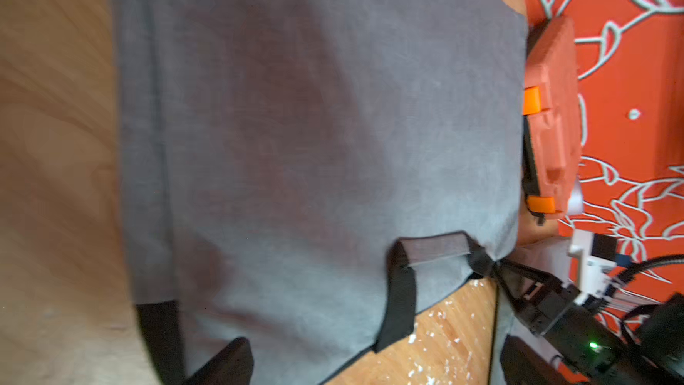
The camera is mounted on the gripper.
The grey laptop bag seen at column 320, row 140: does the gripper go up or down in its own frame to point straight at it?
Up.

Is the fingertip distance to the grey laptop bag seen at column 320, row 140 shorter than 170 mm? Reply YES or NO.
YES.

